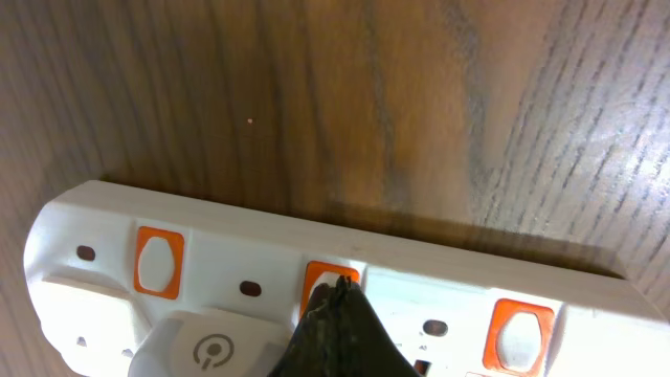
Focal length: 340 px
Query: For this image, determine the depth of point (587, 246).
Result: Around 103 mm
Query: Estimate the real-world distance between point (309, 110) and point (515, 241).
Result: Around 76 mm
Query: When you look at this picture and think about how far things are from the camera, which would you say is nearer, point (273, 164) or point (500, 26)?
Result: Point (500, 26)
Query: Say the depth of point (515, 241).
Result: Around 107 mm
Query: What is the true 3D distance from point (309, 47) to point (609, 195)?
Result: Around 94 mm
